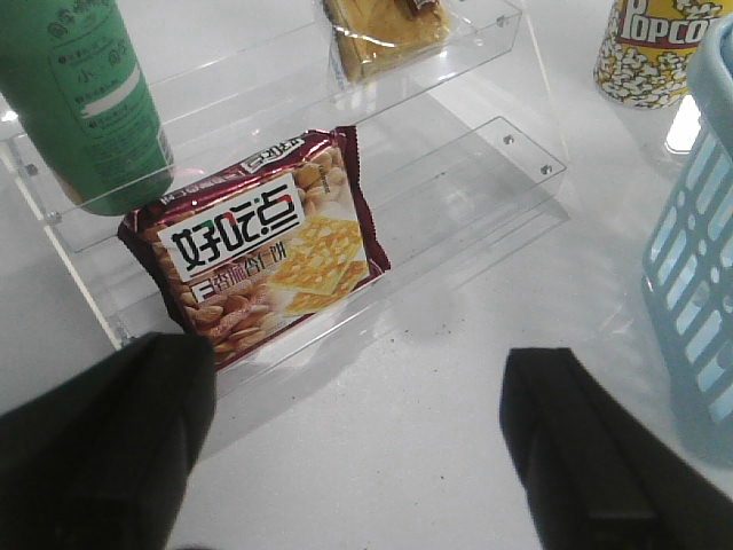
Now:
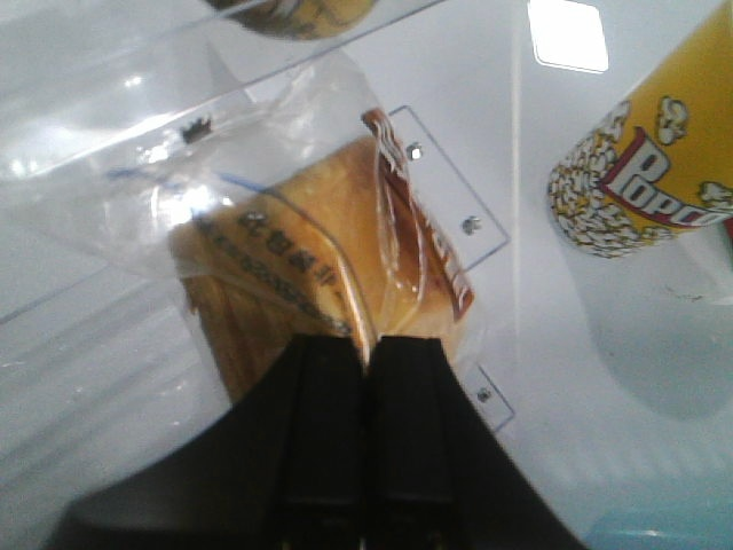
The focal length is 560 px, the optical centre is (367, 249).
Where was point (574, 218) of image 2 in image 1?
[611, 78]
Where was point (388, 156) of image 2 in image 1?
out of view
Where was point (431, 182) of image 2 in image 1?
[502, 79]
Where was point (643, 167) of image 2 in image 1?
[635, 6]
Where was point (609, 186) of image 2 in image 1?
[622, 35]
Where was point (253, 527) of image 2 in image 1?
on the gripper
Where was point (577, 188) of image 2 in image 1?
[607, 54]
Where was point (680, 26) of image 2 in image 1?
out of view
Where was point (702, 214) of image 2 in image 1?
[687, 26]
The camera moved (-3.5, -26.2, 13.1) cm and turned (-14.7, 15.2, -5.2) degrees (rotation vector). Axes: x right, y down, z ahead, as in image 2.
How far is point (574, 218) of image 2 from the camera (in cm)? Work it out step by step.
In image 1: (611, 78)
Lens distortion: small
Corrected for the turn = (611, 78) rotated by (14.7, -15.2, 5.2) degrees = (487, -56)
Disparity in y = -56 - 218 = -274 px
Pixels from centre = -56 - 249 = -305 px
Depth = (focal length * move down - pixels from centre * move ahead) / disparity = (560 * (-26.2) - (-305) * 13.1) / (-274) = (-14672 - (-3995.5)) / (-274) = -10676.5 / (-274) = 39.0 cm
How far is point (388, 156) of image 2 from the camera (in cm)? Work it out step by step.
In image 1: out of view, so can't triangulate
Depth by eye ~ 17.2 cm
